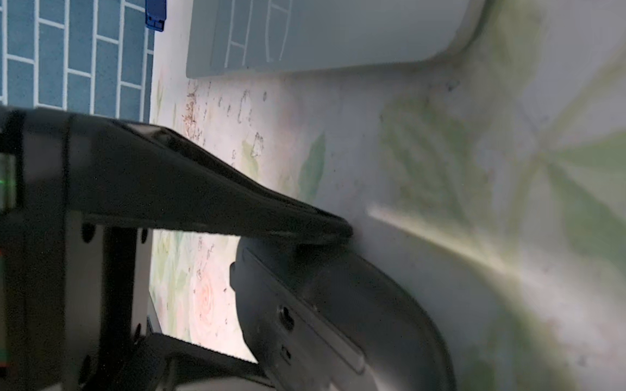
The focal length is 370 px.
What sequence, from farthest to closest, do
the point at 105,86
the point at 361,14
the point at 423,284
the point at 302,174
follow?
the point at 105,86, the point at 302,174, the point at 361,14, the point at 423,284

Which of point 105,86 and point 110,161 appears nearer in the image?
point 110,161

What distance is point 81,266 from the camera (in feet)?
0.306

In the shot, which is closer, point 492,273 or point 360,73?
point 492,273

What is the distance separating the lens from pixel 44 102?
0.644 metres

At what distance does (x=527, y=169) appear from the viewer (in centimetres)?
8.1

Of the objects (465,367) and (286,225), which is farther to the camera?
(286,225)

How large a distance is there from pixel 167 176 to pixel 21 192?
0.034 meters

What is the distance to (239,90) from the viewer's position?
0.242 metres

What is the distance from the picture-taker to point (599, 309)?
66 millimetres

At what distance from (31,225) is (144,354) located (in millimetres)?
70

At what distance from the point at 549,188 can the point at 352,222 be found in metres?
0.064

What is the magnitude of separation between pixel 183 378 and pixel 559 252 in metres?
0.132

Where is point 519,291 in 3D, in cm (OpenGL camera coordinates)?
(4.4, -2.0, -7.9)

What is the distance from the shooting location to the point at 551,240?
7.5 cm

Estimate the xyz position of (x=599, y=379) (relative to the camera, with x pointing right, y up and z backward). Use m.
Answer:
(0.052, -0.031, -0.065)

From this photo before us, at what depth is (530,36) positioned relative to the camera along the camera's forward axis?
3.32 inches

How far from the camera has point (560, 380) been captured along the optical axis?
7.0cm

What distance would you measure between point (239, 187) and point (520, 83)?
0.072m

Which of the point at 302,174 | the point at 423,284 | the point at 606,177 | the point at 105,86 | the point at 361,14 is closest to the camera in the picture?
the point at 606,177

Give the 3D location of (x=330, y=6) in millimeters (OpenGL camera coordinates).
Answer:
(6, 63, -142)

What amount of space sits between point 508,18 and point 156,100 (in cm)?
57.7

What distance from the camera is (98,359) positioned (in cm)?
11.4
